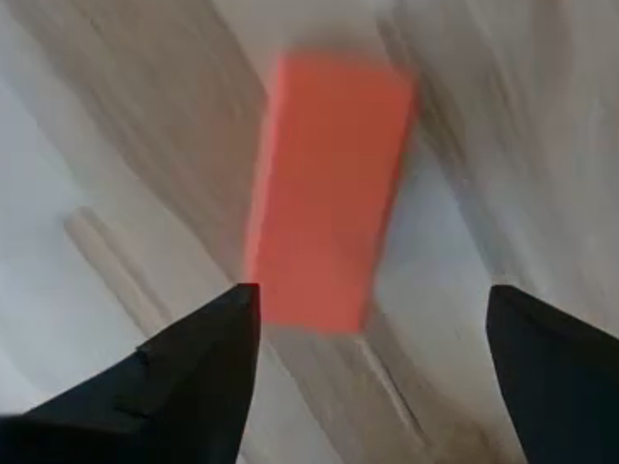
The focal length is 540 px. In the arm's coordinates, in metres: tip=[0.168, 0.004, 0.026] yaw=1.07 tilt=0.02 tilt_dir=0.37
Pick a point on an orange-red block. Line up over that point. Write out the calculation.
Orange-red block: at (323, 186)
Spot straight below the gripper: (376, 263)
Gap right in the image ≈ -0.013 m
Gap up in the image ≈ 0.019 m
Image right, in the arm's axes = (cos(yaw), sin(yaw)) = (cos(1.07), sin(1.07)) = (0.480, 0.877)
Image up, in the arm's axes = (-sin(yaw), cos(yaw)) = (-0.877, 0.480)
Move = gap right × image right + gap up × image up = -0.013 × (0.480, 0.877) + 0.019 × (-0.877, 0.480) = (-0.023, -0.002) m
New position = tip + move = (0.168, 0.004) + (-0.023, -0.002) = (0.145, 0.002) m
Distance to move = √((-0.023)² + (-0.002)²) = 0.023 m
Lined up before moving (within 0.02 m)? 0.023 ≥ 0.02, so no
